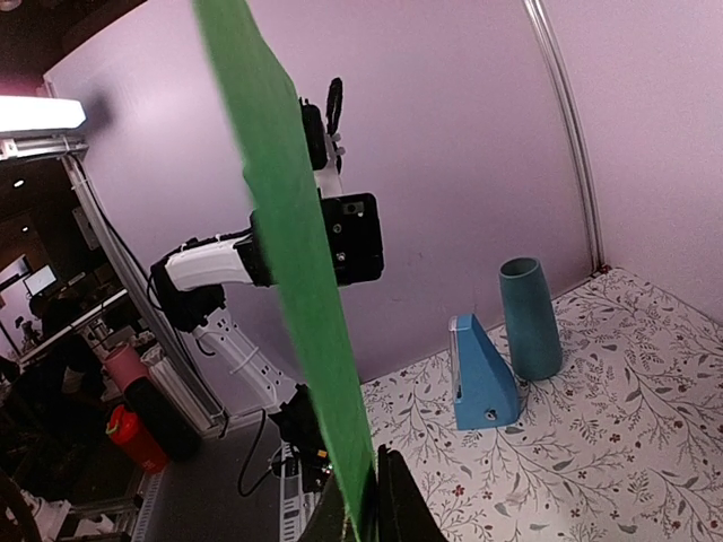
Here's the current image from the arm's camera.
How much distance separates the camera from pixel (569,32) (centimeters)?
61.0 cm.
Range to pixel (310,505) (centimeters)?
56.7 cm.
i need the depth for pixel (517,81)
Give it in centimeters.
71.6 cm.
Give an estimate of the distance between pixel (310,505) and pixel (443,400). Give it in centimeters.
31.2 cm.
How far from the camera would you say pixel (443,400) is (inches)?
27.2 in.
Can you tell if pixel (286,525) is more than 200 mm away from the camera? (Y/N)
Y.
